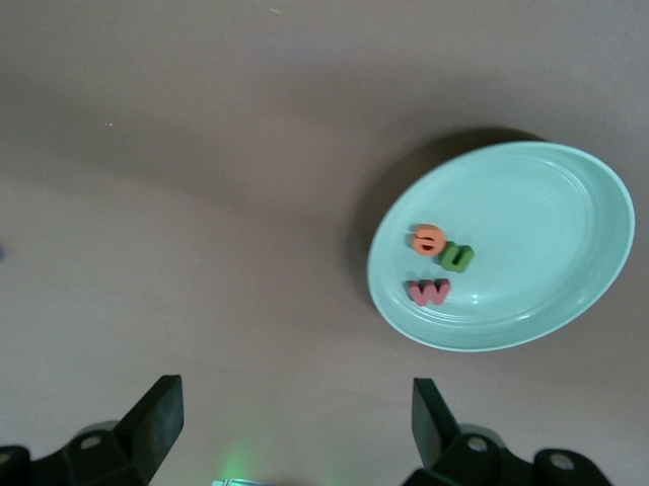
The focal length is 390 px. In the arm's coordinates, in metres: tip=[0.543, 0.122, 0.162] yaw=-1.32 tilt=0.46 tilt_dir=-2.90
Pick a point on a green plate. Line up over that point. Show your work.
Green plate: pixel (548, 203)
Going straight down, the gripper lands at: (311, 205)
Error right in the picture ~ 0.181 m
Error up in the picture ~ 0.005 m
Picture right, in the arm's axes = (cos(yaw), sin(yaw)) = (cos(-1.32), sin(-1.32)) = (0.248, -0.969)
Picture up, in the arm's axes = (-sin(yaw), cos(yaw)) = (0.969, 0.248)
Move = error right * picture right + error up * picture up = 0.181 * (0.248, -0.969) + 0.005 * (0.969, 0.248) = (0.050, -0.174) m
Goal = tip + move = (0.543, 0.122) + (0.050, -0.174) = (0.593, -0.052) m
Length of the move = sqrt(0.050**2 + (-0.174)**2) = 0.181 m
Lined up already (within 0.02 m)? 0.181 >= 0.02, so no
